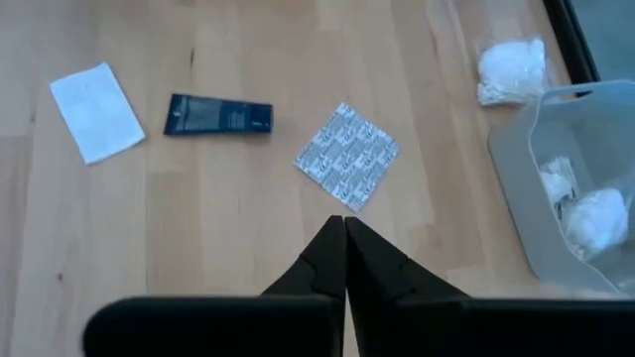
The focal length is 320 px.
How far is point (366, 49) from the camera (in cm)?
37.9
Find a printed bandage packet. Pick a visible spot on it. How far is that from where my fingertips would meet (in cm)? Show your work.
Where the fingertips would meet: at (347, 232), depth ≈ 10.9 cm
Printed bandage packet: at (349, 154), depth ≈ 33.9 cm
Ahead = object depth - fingertip depth = 33.9 - 10.9 = 23.0 cm
Right of the fingertips ≈ 2.5 cm
Down from the fingertips ≈ -4.3 cm
Distance = sqrt(ahead^2 + right^2 + down^2) = sqrt(23.0^2 + 2.5^2 + (-4.3)^2) = 23.5 cm
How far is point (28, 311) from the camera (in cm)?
25.3
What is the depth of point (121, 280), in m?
0.270
